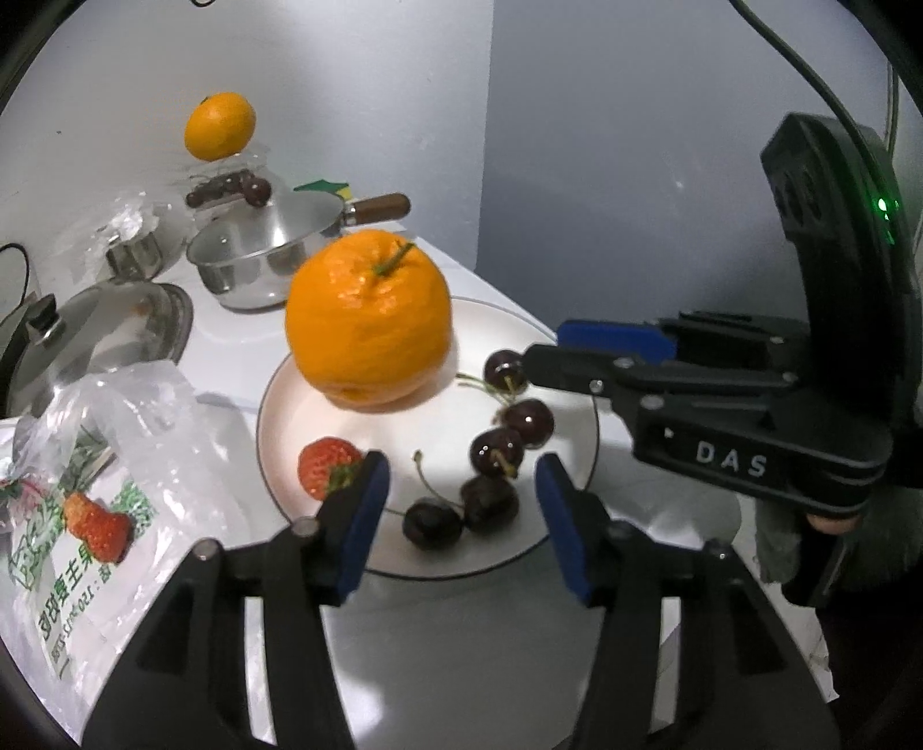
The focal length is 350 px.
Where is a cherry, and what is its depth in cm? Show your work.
Location: (498, 452)
Endpoints: (469, 449), (523, 453)
Size in pixels = sqrt((523 - 469)^2 + (453 - 449)^2) = 54 px
Actual size ≈ 2.6 cm
Distance from the camera = focal length * actual size / size in pixels = 350 * 2.6 / 54 = 16.9 cm
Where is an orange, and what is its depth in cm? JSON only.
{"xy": [370, 306], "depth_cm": 14.7}
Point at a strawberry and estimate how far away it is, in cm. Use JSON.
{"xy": [328, 464], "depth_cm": 14.8}
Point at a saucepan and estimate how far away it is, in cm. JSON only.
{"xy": [248, 256], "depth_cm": 23.6}
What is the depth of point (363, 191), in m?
0.58
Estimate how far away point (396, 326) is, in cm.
15.4
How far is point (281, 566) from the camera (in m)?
0.06
